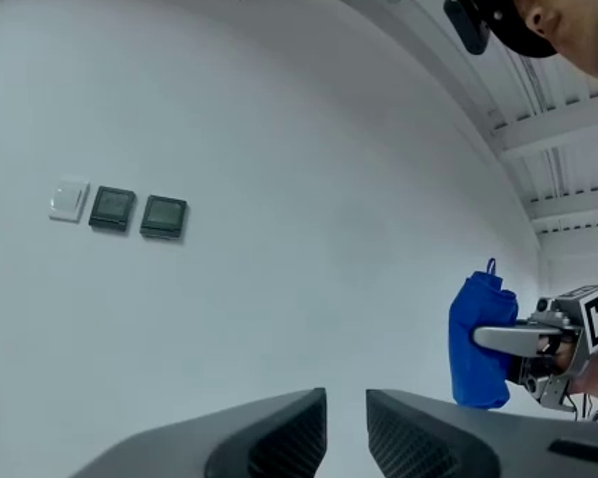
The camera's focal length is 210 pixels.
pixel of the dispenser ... not visible
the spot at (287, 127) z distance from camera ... 651 mm
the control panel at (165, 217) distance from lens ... 457 mm
